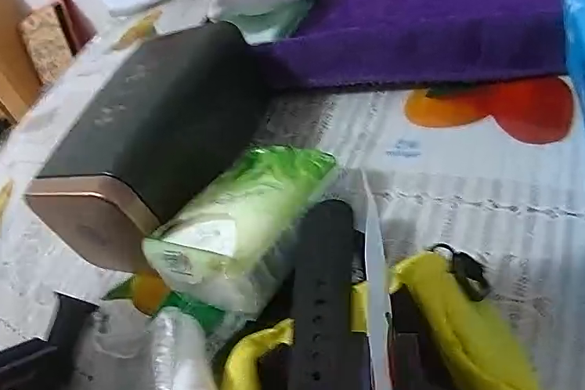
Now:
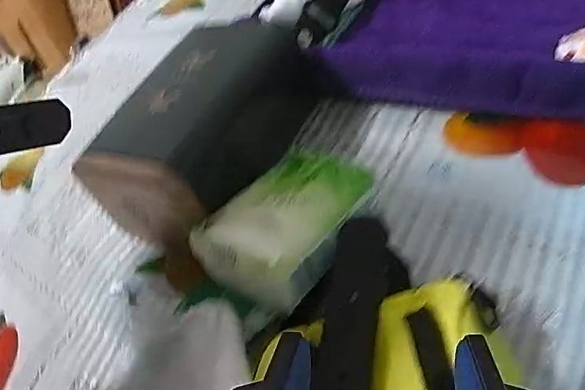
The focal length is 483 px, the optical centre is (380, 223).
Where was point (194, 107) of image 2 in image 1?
[138, 114]
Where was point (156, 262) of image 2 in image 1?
[122, 287]
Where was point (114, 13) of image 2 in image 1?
[74, 58]
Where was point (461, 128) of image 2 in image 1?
[423, 103]
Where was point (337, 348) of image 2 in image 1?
[307, 346]
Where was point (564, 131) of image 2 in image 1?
[532, 89]
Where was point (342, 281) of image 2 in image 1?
[307, 271]
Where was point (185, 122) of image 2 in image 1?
[129, 130]
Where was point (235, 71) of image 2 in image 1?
[177, 74]
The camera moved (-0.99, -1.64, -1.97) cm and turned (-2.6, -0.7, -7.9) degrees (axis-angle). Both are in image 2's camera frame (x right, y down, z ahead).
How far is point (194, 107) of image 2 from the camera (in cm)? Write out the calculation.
In image 1: (138, 114)
Lens distortion: too large to triangulate
Estimated depth ≈ 20.7 cm
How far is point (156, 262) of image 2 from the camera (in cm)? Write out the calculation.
In image 1: (122, 287)
Lens distortion: too large to triangulate
Estimated depth ≈ 23.7 cm
